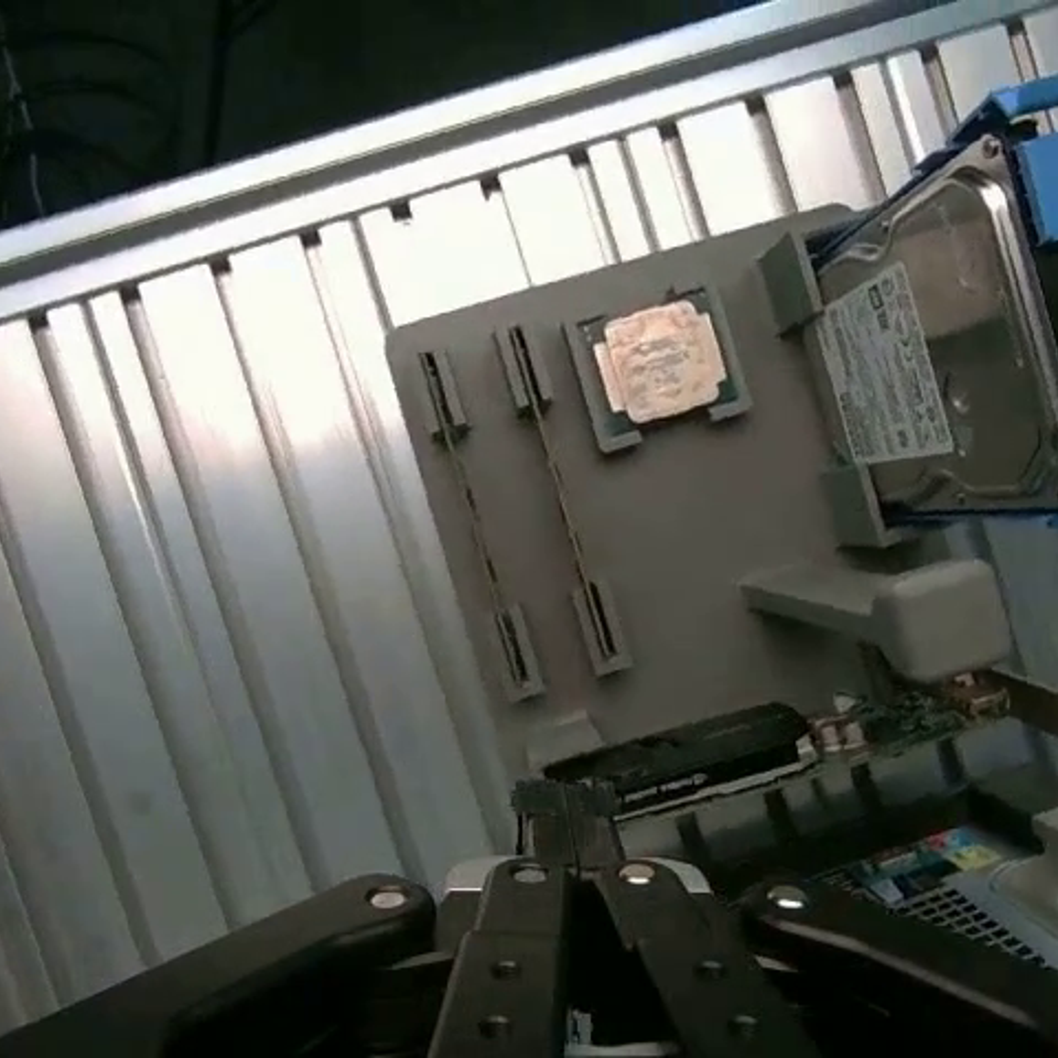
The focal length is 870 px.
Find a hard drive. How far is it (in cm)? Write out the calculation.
Location: (979, 386)
Endpoints: (925, 180), (1013, 510)
Span in pixels = sqrt((1013 - 925)^2 + (510 - 180)^2) = 342 px
Physical span: about 10.0 cm
Distance = focal length * physical span / span in pixels = 870 * 10.0 / 342 = 25.4 cm
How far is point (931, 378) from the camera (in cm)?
27.1
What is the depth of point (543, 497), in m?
0.361
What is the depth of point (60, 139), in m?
1.164
